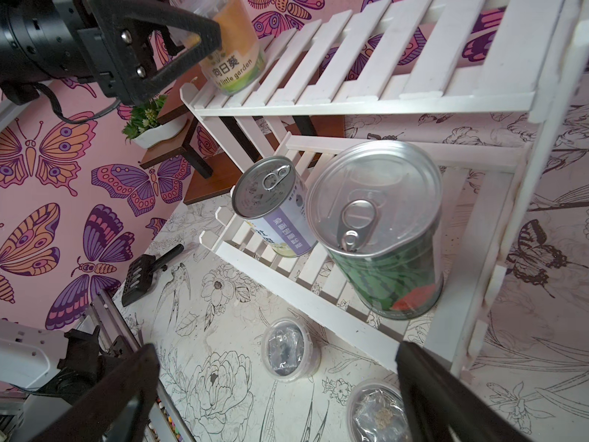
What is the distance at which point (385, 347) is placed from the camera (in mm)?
201

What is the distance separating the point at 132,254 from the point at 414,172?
2.714ft

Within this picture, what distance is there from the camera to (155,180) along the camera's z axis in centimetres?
73.3

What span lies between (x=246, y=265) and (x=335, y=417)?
0.675 ft

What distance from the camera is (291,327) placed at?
0.329 m

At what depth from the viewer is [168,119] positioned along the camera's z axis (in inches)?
18.25

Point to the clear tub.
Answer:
(233, 69)

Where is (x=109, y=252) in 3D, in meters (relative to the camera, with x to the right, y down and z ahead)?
(-0.535, 0.085, 0.683)

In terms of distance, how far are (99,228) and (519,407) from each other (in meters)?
0.863

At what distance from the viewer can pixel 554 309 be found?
0.280 meters

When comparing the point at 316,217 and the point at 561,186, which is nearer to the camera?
the point at 316,217

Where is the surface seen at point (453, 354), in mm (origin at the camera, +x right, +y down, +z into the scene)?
(113, 89, 187)

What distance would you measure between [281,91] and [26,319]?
825mm

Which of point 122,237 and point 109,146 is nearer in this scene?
point 109,146

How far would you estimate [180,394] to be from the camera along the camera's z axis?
419mm

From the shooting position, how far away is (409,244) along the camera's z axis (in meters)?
0.124

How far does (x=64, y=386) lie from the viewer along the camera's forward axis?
0.349 meters

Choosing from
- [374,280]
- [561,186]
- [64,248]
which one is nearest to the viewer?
[374,280]
